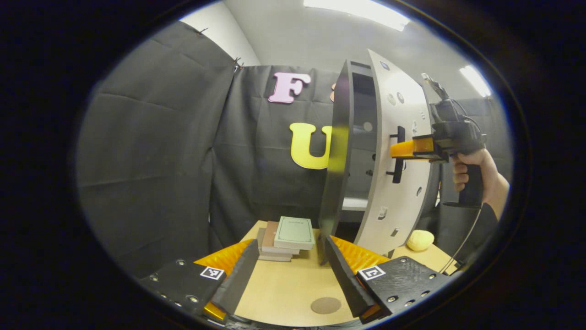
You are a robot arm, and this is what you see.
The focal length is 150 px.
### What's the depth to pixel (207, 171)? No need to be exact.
About 38 inches.

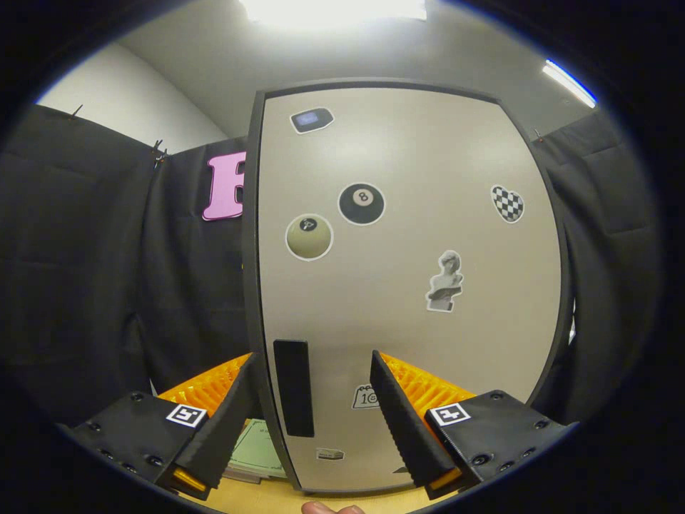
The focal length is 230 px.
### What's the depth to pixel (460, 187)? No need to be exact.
About 8 inches.

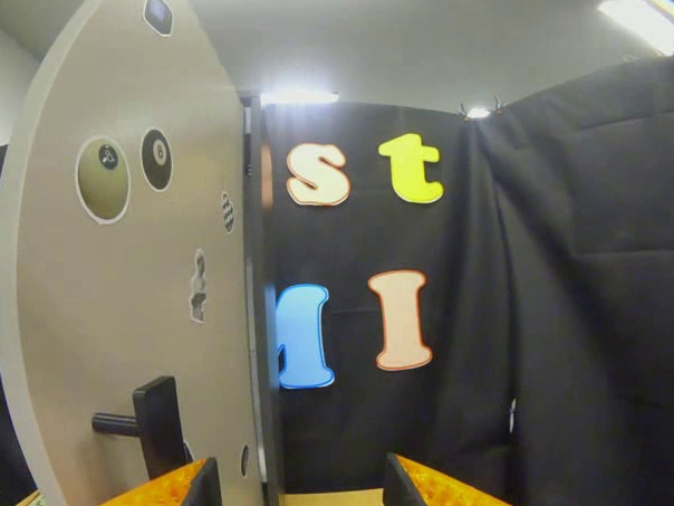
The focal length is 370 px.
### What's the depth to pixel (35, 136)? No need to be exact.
About 4 inches.

